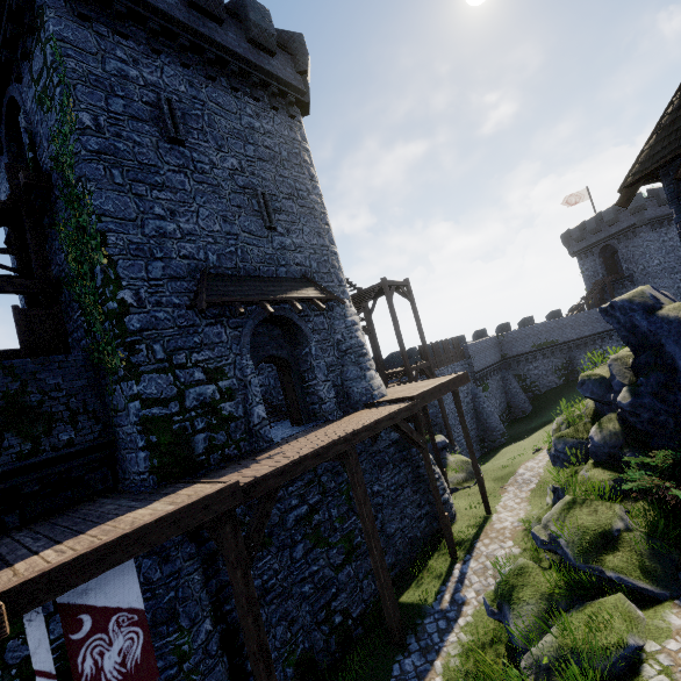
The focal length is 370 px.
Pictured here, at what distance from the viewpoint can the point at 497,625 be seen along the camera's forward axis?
964 cm

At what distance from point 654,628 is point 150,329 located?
11869 millimetres

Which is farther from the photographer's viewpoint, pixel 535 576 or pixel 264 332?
pixel 264 332

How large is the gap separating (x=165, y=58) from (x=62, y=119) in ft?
14.7

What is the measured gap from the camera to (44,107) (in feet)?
35.7

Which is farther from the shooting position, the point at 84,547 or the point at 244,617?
the point at 244,617

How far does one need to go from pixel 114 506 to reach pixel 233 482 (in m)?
3.15

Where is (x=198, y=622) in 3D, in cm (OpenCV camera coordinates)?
(-307, 607, 785)

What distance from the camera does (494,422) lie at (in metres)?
31.6

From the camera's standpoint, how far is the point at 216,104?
45.0 feet

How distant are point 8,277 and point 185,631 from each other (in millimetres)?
11718

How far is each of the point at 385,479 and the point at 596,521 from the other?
747 cm

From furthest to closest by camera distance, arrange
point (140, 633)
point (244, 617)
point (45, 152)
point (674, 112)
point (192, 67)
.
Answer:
point (192, 67)
point (45, 152)
point (674, 112)
point (244, 617)
point (140, 633)

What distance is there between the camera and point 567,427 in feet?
45.6

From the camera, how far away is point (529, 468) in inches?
740

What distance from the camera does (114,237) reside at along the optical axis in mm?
9793

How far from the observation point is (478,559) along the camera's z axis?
40.6ft

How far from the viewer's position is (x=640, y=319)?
1067 cm

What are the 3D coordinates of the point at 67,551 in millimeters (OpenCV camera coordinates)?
(-4220, 3270, 5664)

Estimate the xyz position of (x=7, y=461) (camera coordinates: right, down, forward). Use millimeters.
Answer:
(-7762, 2840, 8572)

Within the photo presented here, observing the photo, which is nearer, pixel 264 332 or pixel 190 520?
pixel 190 520

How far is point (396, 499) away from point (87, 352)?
11614 mm

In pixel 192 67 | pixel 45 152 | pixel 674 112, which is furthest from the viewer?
pixel 192 67
